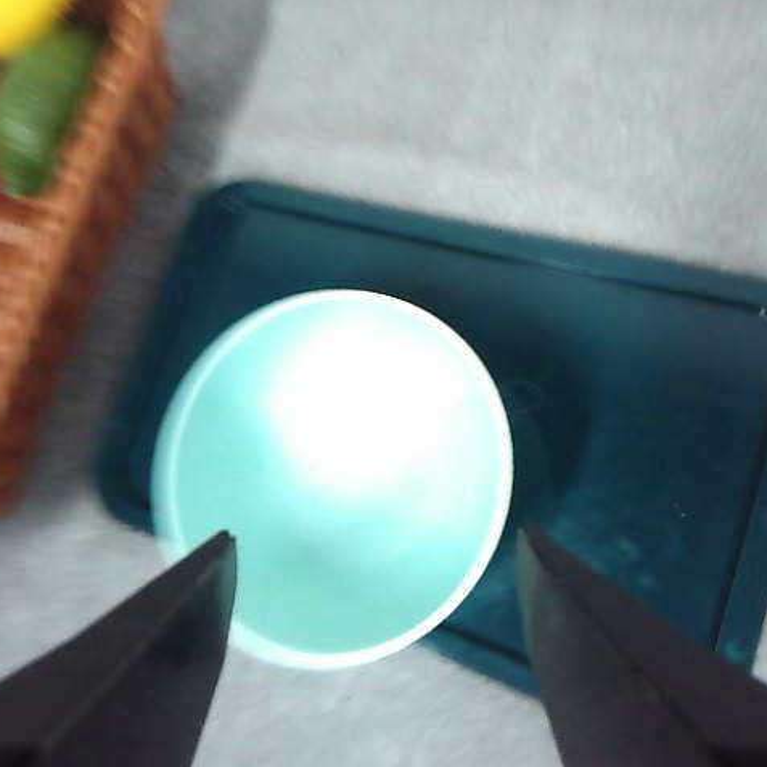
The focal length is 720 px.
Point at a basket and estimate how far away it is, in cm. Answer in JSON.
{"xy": [8, 332], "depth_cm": 28.3}
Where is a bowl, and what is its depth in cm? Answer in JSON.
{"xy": [333, 475], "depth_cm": 29.6}
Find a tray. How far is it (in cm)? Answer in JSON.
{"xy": [650, 414], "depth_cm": 26.4}
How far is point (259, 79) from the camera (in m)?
0.352
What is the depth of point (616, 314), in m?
0.275
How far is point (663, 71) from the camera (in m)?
0.293
